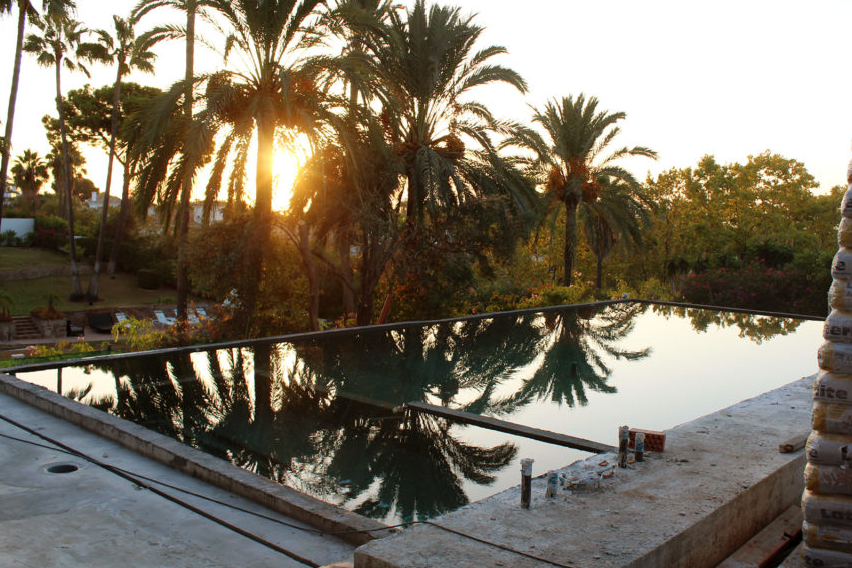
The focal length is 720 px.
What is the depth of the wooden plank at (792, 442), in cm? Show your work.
Opposite edges: (778, 450), (808, 436)
Physical size ≈ 18.1 cm
Size in pixels = √((808 − 778)² + (450 − 436)²) = 33 px
Distance = focal length × physical size ÷ size in pixels = 720 × 18.1 ÷ 33 = 394.9 cm
